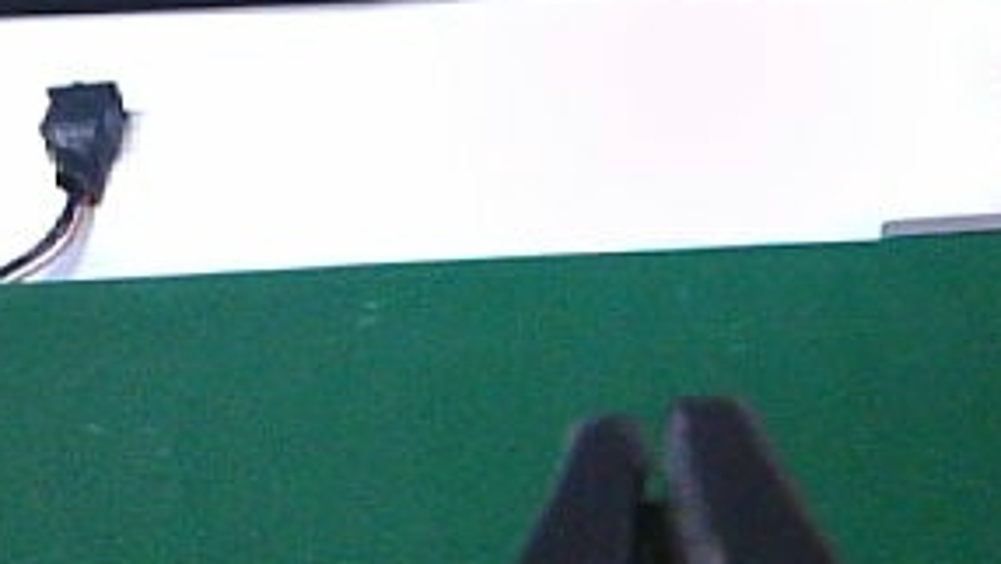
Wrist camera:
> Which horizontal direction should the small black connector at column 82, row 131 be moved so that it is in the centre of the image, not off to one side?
right
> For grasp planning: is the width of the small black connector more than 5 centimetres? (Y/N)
N
